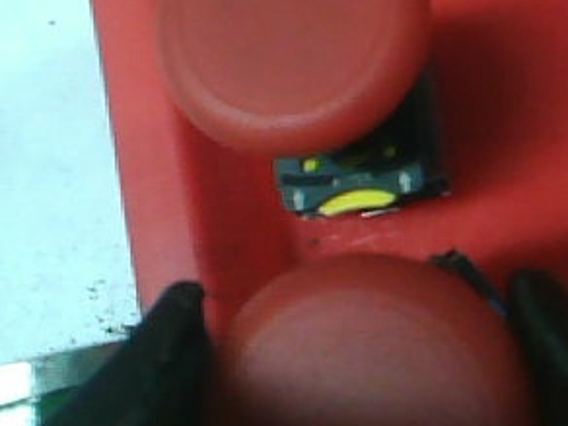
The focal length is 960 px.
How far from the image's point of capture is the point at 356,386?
0.096 metres

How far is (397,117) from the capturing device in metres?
0.159

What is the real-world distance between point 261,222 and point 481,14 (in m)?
0.064

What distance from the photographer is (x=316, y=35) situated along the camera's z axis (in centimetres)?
12.6

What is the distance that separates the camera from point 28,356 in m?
0.216

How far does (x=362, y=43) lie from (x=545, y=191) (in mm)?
81

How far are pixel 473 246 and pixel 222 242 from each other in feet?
0.167

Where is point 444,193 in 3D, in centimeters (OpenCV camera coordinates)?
(3.1, -0.4, 18.6)

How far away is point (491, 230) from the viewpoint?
0.631ft

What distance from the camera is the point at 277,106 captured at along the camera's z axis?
127 millimetres

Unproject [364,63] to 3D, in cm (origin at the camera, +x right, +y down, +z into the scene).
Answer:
(1.1, -2.0, 12.4)

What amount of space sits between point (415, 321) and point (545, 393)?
0.015 m

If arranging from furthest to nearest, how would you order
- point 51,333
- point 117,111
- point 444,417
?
point 51,333 → point 117,111 → point 444,417

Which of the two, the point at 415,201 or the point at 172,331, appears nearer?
the point at 172,331

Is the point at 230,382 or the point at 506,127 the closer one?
the point at 230,382

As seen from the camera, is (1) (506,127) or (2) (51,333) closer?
(1) (506,127)

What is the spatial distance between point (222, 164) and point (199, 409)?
0.090m

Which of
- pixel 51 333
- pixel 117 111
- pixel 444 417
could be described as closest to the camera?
pixel 444 417

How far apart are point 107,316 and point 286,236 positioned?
43 mm

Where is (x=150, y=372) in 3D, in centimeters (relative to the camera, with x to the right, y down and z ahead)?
(-1.2, 1.5, 9.3)

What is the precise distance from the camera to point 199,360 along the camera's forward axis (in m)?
0.103

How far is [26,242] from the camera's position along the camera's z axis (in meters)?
0.220

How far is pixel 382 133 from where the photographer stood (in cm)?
15.8
